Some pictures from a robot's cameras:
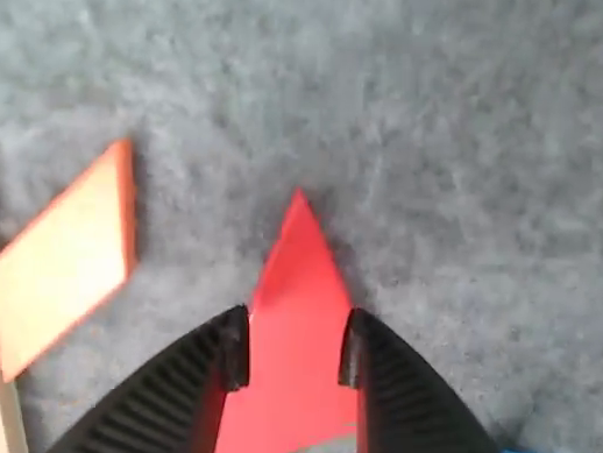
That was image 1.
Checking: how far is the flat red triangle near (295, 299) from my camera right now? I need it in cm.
I'd say 13.7 cm.
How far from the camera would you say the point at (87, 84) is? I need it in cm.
12.4 cm, roughly.
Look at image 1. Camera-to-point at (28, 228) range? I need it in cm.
The camera is 12.9 cm from the point at (28, 228).
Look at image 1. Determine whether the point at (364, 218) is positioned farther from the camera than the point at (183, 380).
yes
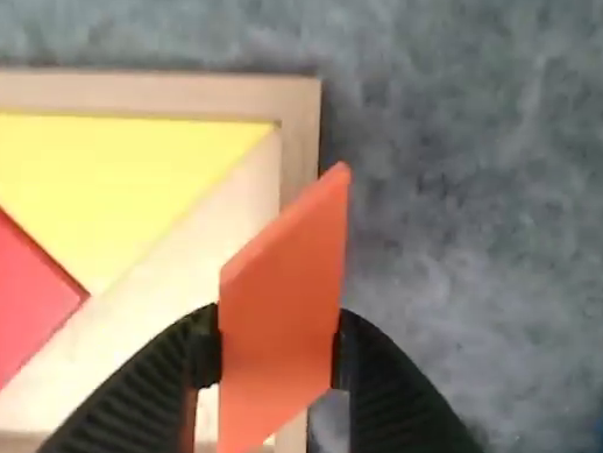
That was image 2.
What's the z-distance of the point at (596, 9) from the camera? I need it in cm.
Somewhere near 13.3 cm.
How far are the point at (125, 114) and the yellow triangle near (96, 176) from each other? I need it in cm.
That's roughly 1.9 cm.
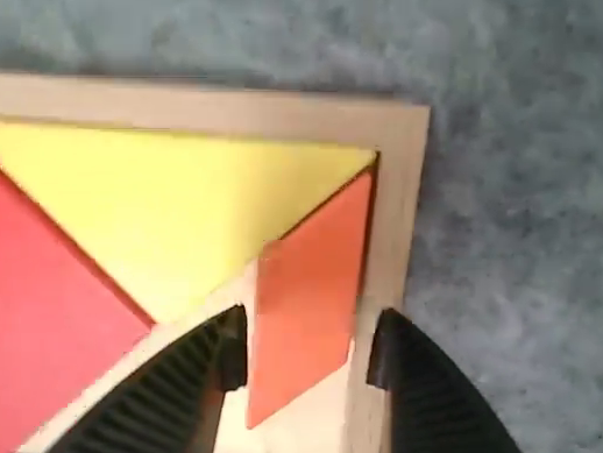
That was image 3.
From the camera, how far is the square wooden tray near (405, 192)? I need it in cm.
The camera is 12.8 cm from the square wooden tray near (405, 192).
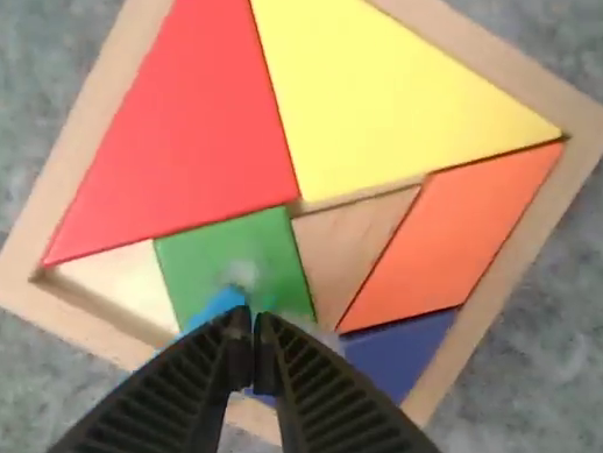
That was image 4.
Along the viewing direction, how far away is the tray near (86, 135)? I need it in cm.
Maybe 13.0 cm.
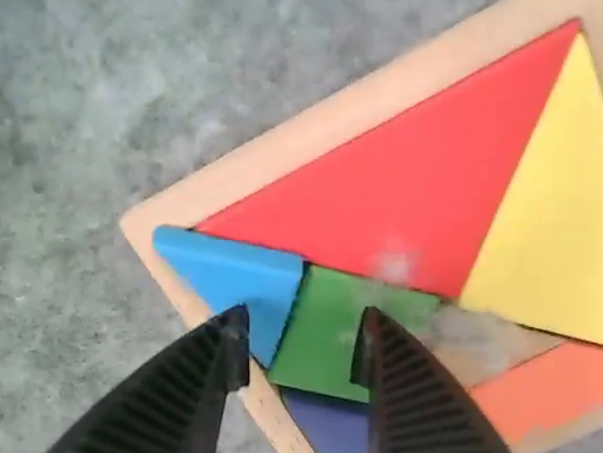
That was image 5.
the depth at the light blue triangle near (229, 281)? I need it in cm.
Looks like 12.7 cm.
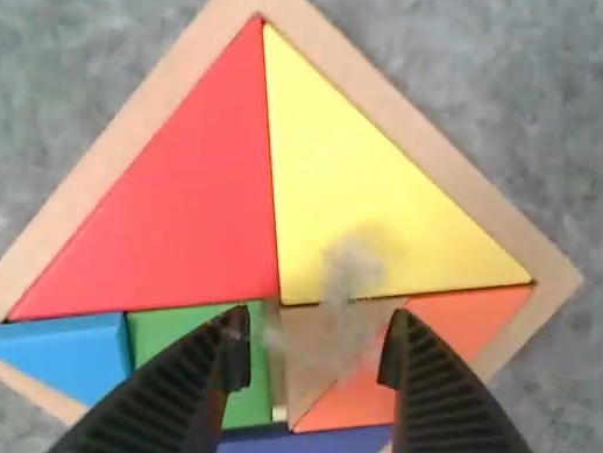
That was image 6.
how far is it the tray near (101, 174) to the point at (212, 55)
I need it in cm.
Around 3.9 cm.
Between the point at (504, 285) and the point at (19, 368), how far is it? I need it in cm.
13.0 cm
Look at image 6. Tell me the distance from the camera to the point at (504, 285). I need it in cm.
Depth: 14.6 cm.
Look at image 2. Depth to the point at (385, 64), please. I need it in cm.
13.8 cm, roughly.
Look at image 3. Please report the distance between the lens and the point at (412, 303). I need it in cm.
About 14.2 cm.
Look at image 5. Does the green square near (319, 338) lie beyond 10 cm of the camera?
yes
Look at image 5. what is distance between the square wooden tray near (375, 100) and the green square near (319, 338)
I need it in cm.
About 6.1 cm apart.
